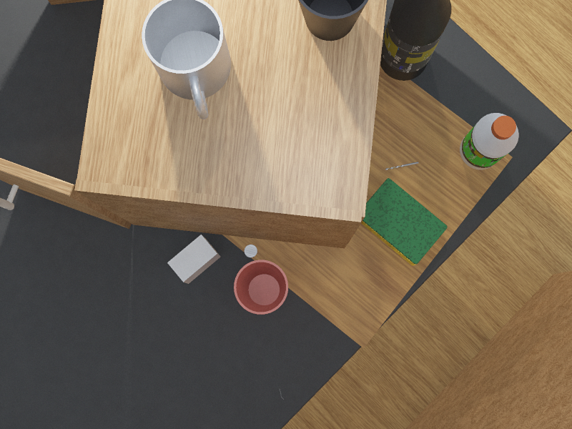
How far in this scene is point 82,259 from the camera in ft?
3.807

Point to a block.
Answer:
(194,259)

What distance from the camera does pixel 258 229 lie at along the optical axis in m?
1.032

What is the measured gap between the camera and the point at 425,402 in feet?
5.951

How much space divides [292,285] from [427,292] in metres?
0.777

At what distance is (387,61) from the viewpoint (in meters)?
1.148

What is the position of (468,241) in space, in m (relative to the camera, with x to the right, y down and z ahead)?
(0.439, 0.064, 1.864)

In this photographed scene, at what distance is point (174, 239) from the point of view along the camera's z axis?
3.813 feet

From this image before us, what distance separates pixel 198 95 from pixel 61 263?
1.594 ft

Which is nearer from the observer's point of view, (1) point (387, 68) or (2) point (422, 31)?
(2) point (422, 31)

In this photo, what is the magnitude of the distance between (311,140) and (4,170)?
34.3 cm

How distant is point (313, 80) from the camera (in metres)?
0.873

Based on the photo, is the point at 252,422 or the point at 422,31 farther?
the point at 252,422

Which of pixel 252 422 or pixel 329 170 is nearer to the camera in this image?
pixel 329 170

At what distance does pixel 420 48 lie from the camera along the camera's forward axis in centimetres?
105.1

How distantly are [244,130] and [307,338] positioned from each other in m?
0.396

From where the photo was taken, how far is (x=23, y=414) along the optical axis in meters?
1.131

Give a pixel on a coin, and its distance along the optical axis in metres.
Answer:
(250, 251), 1.155 metres

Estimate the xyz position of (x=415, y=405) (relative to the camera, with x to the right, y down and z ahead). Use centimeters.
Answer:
(30.3, 44.7, 181.3)
